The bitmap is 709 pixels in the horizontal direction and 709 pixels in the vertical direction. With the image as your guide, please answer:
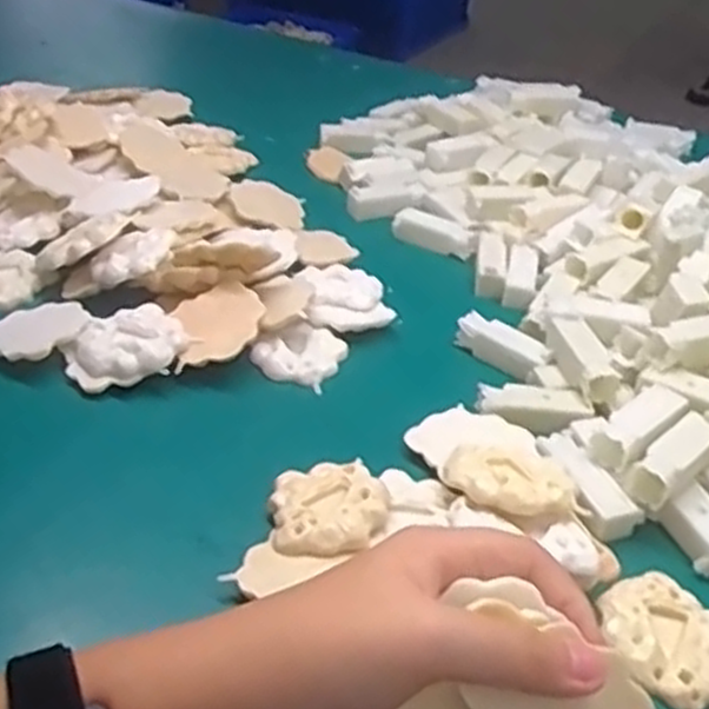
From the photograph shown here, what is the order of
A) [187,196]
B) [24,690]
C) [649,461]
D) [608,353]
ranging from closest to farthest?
[24,690], [649,461], [608,353], [187,196]

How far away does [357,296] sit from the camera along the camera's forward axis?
23.49 inches

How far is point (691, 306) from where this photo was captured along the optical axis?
544 mm

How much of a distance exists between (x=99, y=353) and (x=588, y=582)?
288 millimetres

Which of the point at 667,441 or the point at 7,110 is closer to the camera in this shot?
the point at 667,441

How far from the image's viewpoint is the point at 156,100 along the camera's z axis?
872 millimetres

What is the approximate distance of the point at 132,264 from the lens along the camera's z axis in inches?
22.42

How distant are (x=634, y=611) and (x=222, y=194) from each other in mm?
428

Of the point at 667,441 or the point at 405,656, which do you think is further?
the point at 667,441

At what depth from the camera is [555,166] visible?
0.733 metres

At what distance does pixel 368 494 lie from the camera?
1.477 feet

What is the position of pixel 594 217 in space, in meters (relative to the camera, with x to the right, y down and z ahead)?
(0.168, -0.098, 0.666)

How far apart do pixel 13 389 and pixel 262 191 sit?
0.272 metres

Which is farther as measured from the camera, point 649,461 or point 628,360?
point 628,360

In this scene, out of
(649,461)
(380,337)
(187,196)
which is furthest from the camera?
(187,196)

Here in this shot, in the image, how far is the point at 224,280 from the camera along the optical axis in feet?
1.889

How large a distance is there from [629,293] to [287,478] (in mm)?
265

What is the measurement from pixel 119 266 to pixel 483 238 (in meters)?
0.263

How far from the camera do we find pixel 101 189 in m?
0.663

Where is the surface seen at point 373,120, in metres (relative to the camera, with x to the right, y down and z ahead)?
(0.017, -0.215, 0.844)

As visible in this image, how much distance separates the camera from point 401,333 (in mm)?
596

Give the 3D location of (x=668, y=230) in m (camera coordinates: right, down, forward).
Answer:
(0.206, -0.083, 0.629)

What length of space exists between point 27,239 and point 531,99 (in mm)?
456
